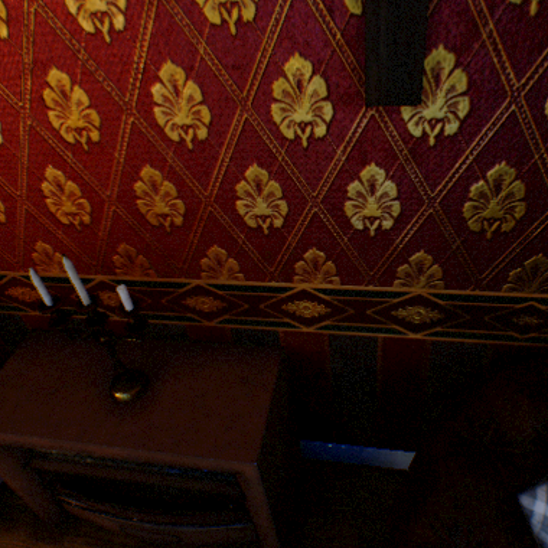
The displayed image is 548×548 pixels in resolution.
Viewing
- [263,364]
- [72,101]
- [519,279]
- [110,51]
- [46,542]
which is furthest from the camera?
[46,542]

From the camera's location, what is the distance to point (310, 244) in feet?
5.16

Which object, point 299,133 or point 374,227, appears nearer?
point 299,133

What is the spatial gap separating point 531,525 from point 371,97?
111 cm

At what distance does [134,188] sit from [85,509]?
1580 mm

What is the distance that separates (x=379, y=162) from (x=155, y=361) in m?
1.25

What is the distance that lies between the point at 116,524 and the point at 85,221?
1.42 meters

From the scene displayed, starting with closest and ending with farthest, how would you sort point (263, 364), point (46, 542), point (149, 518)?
point (263, 364), point (149, 518), point (46, 542)

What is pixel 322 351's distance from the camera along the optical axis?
76.3 inches

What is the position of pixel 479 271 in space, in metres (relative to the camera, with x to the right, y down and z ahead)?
(0.68, -0.01, 1.51)

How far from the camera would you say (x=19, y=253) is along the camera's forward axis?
1894mm

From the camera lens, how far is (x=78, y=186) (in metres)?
1.60

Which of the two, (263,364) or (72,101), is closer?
(72,101)

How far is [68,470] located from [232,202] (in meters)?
1.39

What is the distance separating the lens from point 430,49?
42.9 inches

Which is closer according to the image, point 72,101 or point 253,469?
point 72,101

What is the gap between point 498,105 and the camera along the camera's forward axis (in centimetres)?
115

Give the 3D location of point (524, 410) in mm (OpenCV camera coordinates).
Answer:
(763, 409, 1414)

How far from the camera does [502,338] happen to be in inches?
66.6

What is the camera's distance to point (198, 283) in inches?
71.3

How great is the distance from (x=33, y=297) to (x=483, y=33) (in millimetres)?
1977

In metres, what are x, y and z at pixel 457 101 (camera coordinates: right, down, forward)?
(0.48, -0.45, 1.16)

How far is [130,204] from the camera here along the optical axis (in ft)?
5.28
